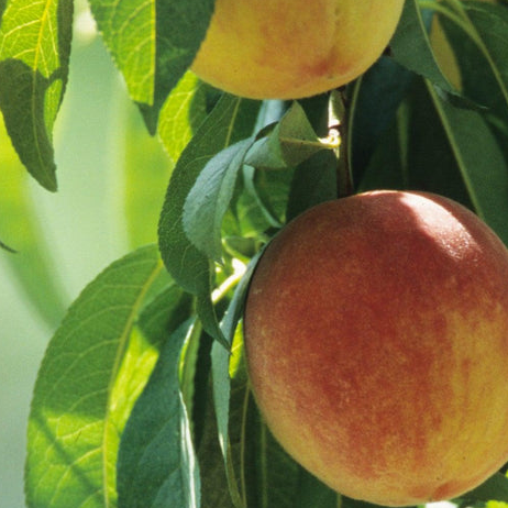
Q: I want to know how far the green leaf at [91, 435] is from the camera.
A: 55.0 cm.
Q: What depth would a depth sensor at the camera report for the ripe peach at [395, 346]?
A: 46.0 cm.
